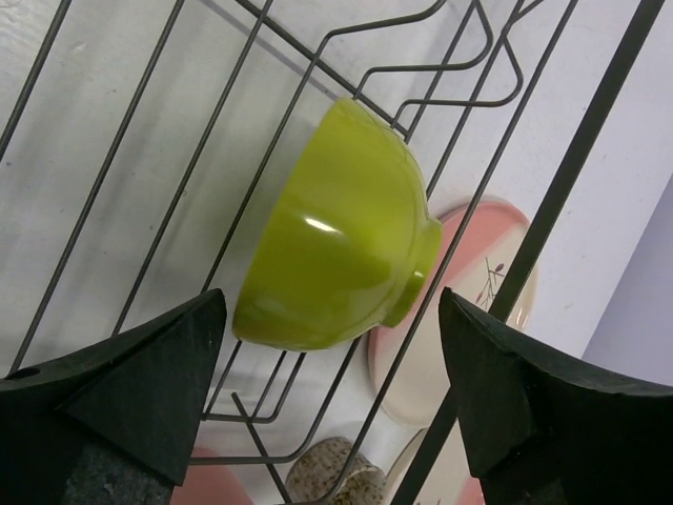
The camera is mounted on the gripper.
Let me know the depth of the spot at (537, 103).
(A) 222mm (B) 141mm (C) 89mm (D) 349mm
(D) 349mm
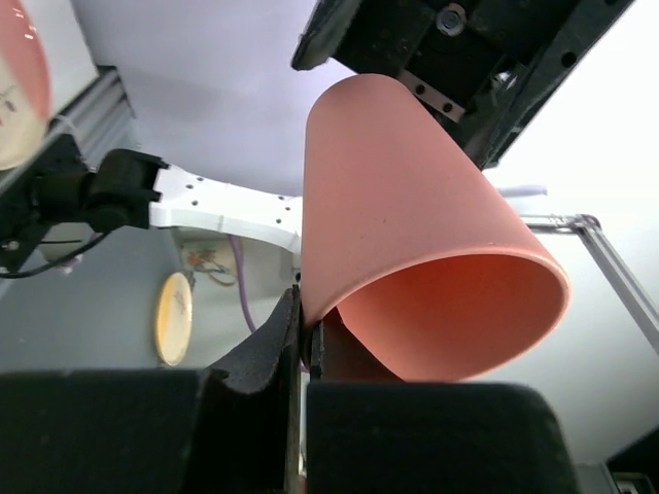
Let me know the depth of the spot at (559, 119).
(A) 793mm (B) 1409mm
(A) 793mm
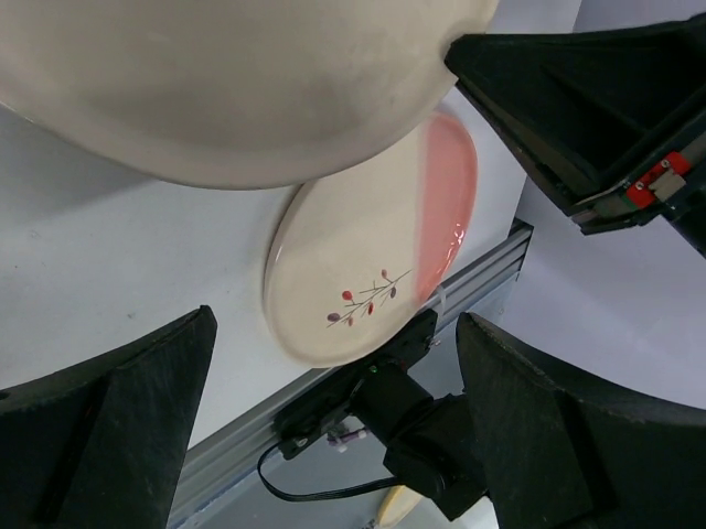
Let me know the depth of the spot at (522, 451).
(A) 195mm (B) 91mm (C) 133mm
(B) 91mm
